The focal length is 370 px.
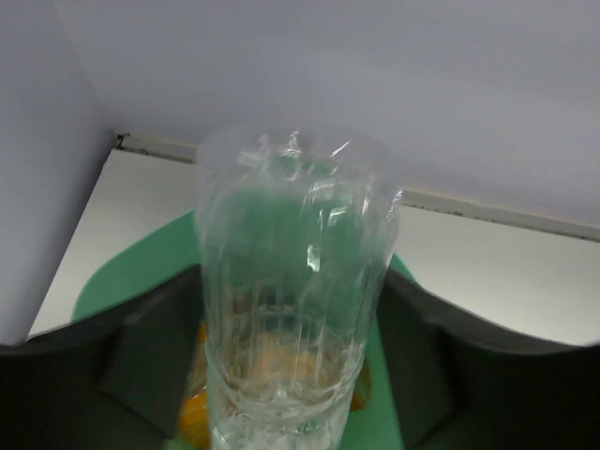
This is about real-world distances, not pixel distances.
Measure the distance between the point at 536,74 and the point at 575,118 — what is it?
0.307ft

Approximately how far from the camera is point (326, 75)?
1.440ft

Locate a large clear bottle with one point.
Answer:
(292, 216)

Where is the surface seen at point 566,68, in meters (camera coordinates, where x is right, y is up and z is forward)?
(0.282, 0.172, 0.387)

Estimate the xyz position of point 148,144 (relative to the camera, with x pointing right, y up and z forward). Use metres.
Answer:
(-0.247, 0.137, 0.585)

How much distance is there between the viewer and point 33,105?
1.332 feet

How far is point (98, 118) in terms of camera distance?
0.539 meters

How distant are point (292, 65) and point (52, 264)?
0.414 meters

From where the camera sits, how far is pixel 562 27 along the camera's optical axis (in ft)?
1.151

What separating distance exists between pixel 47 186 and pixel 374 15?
43.4 centimetres

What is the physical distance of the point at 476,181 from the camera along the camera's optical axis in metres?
0.573

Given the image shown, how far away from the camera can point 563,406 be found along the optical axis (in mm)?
46

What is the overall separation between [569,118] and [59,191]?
654 mm

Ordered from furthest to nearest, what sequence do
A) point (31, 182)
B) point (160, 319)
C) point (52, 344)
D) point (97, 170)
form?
point (97, 170) → point (31, 182) → point (160, 319) → point (52, 344)

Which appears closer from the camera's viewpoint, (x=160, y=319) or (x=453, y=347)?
(x=453, y=347)

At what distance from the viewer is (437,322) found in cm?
8.5

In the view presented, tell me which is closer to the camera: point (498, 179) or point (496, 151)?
point (496, 151)

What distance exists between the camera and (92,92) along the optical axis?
0.510 metres
